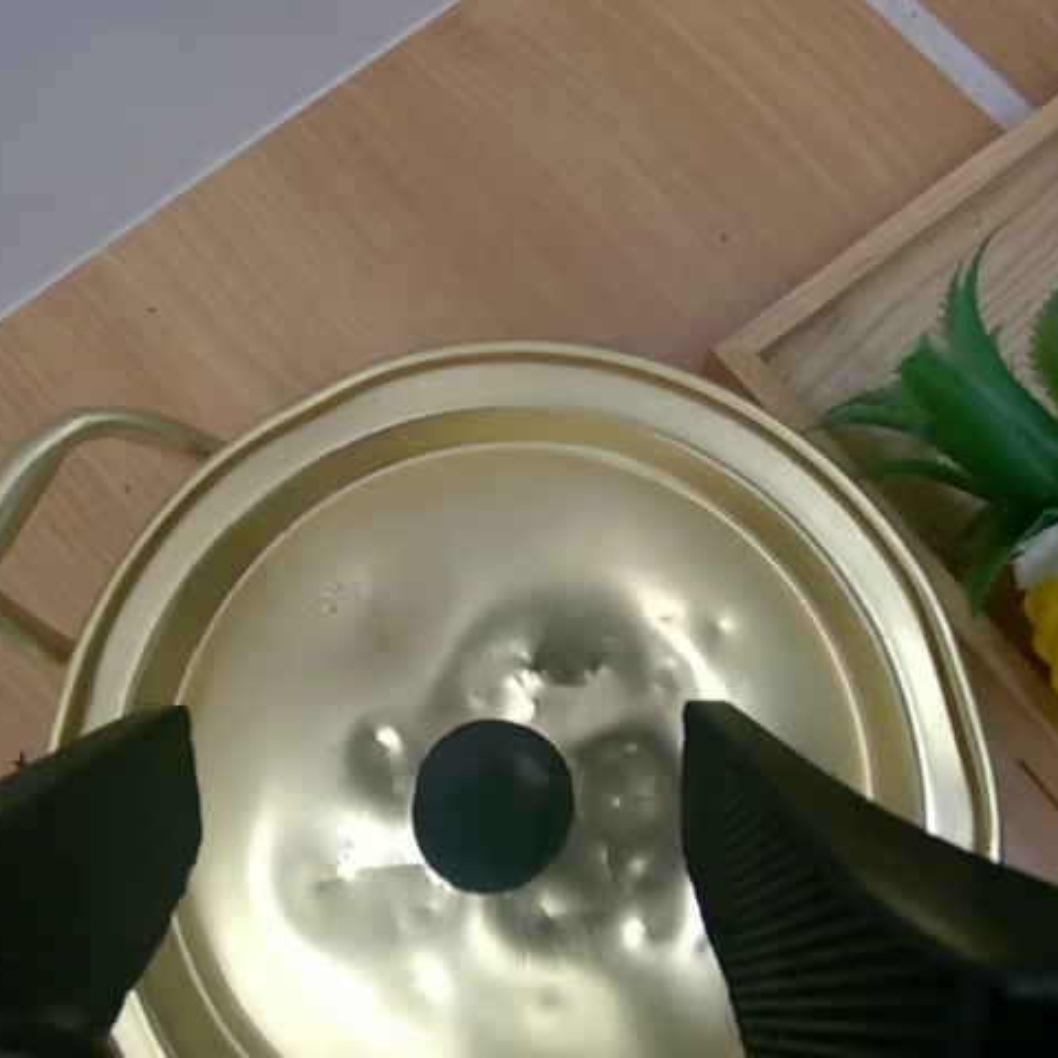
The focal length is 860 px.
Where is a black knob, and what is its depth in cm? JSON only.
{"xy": [494, 805], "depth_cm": 12.9}
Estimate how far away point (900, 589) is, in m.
0.157
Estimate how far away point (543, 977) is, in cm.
14.7
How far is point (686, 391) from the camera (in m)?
0.166
